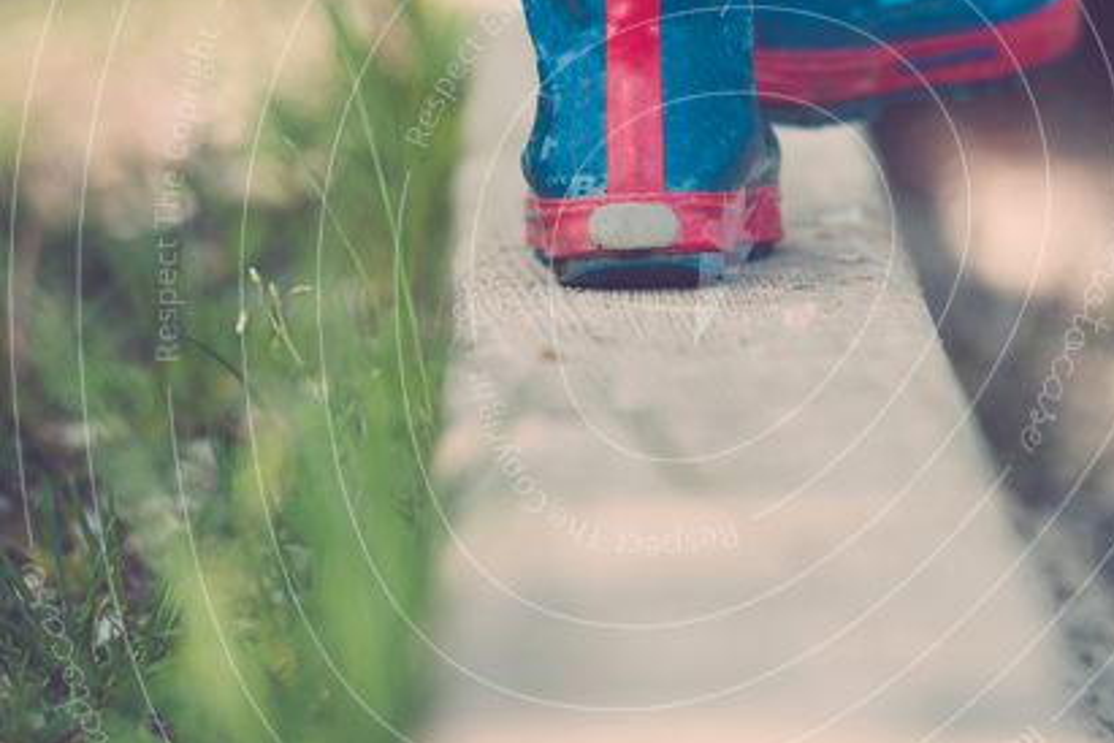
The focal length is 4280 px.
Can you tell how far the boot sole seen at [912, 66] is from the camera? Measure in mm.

About 1419 millimeters

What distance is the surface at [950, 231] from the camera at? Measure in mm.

About 1424 millimeters

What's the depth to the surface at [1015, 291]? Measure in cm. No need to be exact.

About 140 centimeters

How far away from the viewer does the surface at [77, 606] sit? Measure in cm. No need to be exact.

About 125 centimeters

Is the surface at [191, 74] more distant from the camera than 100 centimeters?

Yes

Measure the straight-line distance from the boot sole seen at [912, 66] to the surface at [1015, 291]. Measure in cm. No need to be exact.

About 8 centimeters

